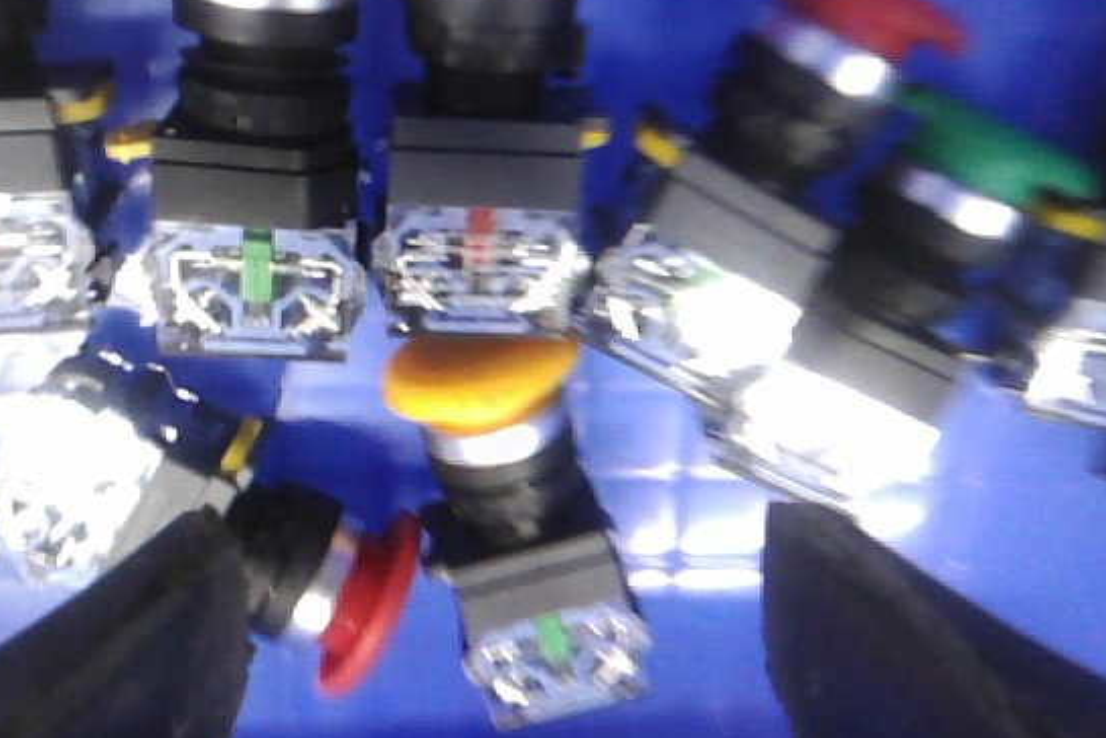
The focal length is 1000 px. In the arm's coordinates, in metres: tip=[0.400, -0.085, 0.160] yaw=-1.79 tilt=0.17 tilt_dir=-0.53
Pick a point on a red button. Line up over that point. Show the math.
Red button: pixel (371, 605)
Going straight down, the gripper lands at: (470, 467)
Error right in the image: about -0.017 m
Error up in the image: about -0.027 m
Image right, in the arm's axes = (cos(yaw), sin(yaw)) = (cos(-1.79), sin(-1.79)) = (-0.217, -0.976)
Image up, in the arm's axes = (-sin(yaw), cos(yaw)) = (0.976, -0.217)
Move = error right * image right + error up * image up = -0.017 * (-0.217, -0.976) + (-0.027) * (0.976, -0.217) = (-0.023, 0.022) m
New position = tip + move = (0.400, -0.085) + (-0.023, 0.022) = (0.377, -0.063) m
Distance to move = sqrt((-0.023)^2 + 0.022^2) = 0.032 m
Lined up before the move (within 0.02 m)? 0.032 >= 0.02, so no
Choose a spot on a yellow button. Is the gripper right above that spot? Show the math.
Yellow button: pixel (479, 378)
Going straight down, the gripper lands at: (470, 467)
Error right in the image: about 0.000 m
Error up in the image: about 0.017 m
Image right, in the arm's axes = (cos(yaw), sin(yaw)) = (cos(-1.79), sin(-1.79)) = (-0.217, -0.976)
Image up, in the arm's axes = (-sin(yaw), cos(yaw)) = (0.976, -0.217)
Move = error right * image right + error up * image up = 0.000 * (-0.217, -0.976) + 0.017 * (0.976, -0.217) = (0.017, -0.004) m
New position = tip + move = (0.400, -0.085) + (0.017, -0.004) = (0.417, -0.089) m
Distance to move = sqrt(0.017^2 + (-0.004)^2) = 0.017 m
Lined up (within 0.02 m)? 0.017 < 0.02, so yes
